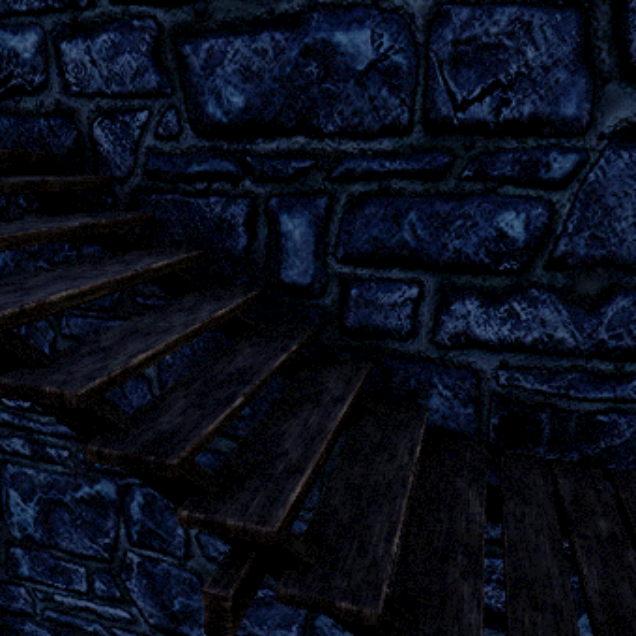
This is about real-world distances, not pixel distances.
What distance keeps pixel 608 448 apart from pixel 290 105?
8.37 ft

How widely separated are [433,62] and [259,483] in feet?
7.46

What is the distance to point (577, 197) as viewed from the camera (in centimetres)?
320

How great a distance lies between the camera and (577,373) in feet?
11.0

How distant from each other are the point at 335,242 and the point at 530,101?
3.72 ft

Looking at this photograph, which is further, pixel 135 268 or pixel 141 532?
pixel 141 532

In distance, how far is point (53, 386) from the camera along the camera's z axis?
1876 millimetres

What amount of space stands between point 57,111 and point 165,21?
87 centimetres

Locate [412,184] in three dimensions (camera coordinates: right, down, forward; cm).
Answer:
(48, -66, 337)

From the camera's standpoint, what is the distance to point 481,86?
3210mm

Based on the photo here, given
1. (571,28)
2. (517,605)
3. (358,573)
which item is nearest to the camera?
(358,573)

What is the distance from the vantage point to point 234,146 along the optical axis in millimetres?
3557

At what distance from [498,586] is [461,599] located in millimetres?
1902

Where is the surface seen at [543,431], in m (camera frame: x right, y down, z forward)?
(1.27, 0.67, 3.47)

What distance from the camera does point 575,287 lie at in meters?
3.29

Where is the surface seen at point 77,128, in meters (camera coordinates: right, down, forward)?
(-1.47, -1.11, 3.76)

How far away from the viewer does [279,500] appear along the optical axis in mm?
1944

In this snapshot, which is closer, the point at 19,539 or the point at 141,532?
the point at 141,532

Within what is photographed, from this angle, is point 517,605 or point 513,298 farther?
point 513,298

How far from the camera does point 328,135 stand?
11.2ft

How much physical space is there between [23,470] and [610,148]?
4.47m

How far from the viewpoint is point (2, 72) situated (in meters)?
3.80

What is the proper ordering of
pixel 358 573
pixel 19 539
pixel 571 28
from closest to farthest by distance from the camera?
1. pixel 358 573
2. pixel 571 28
3. pixel 19 539
